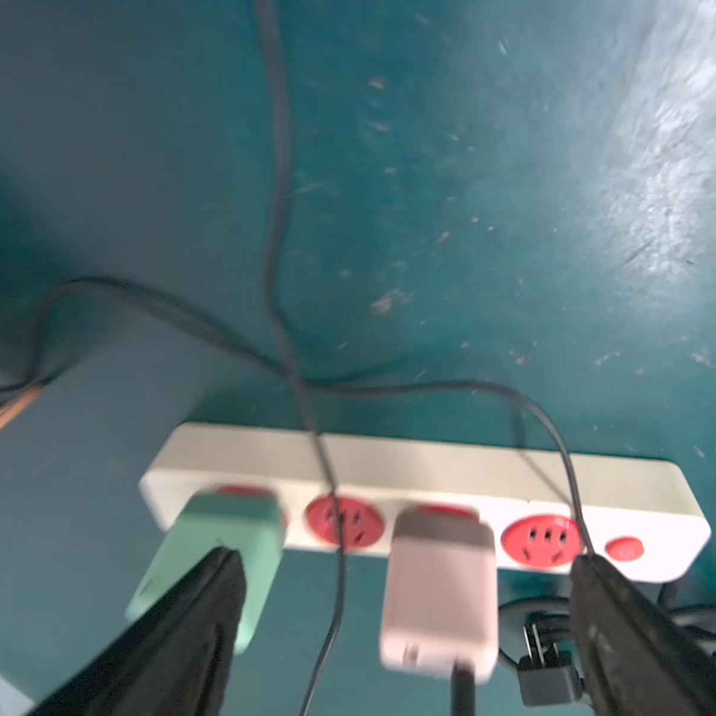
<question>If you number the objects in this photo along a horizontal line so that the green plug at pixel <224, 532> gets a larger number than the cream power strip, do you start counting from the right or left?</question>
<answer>right</answer>
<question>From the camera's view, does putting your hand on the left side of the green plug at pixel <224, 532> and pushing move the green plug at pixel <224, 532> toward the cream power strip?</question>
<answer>yes</answer>
